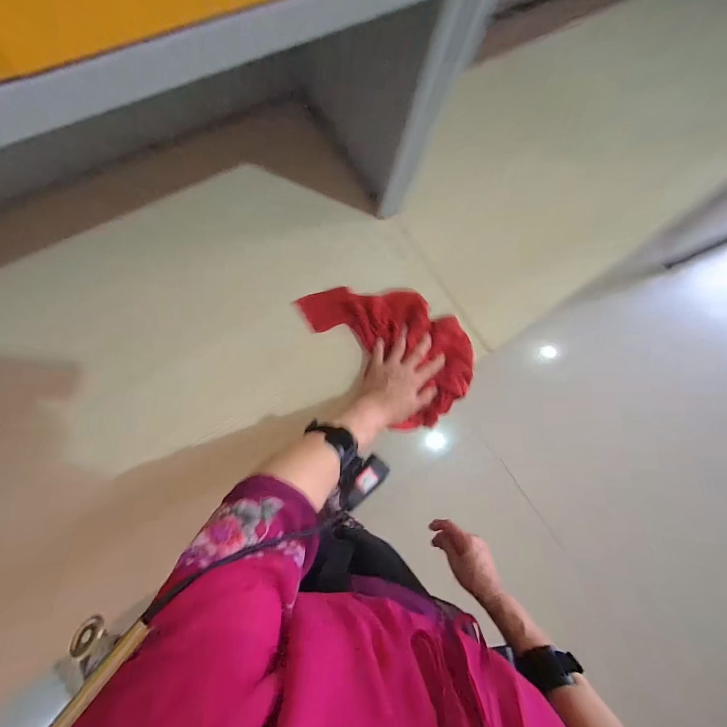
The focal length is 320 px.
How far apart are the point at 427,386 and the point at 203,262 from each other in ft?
1.293

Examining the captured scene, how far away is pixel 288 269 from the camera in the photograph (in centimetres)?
51.9

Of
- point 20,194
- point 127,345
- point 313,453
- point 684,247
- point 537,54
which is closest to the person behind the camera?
point 313,453

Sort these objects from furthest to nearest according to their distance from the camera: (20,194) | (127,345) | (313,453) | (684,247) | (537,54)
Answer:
(684,247) > (537,54) > (20,194) > (127,345) > (313,453)

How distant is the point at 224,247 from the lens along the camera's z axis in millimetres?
487

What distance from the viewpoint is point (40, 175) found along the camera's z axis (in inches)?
20.29

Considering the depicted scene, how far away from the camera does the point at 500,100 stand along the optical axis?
74.3 cm

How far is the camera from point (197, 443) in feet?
1.518

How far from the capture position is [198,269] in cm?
48.0

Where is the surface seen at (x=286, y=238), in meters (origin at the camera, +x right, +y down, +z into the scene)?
(-0.124, -0.202, 0.510)

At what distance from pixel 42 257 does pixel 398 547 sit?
97.9cm

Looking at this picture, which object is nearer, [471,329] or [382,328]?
[382,328]

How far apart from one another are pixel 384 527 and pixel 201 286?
2.631 feet

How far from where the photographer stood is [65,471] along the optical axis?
0.453m

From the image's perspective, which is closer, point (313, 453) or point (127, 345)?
point (313, 453)

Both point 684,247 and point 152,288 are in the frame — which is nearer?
point 152,288

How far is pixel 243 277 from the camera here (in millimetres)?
499

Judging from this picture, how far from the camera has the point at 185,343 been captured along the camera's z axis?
478mm

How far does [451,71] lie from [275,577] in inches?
19.74

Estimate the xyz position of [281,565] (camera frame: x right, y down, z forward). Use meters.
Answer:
(-0.060, 0.149, 0.232)

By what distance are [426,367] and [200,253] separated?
39.0cm

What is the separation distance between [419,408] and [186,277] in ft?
1.339

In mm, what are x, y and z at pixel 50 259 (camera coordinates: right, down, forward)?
(-460, -153, 465)
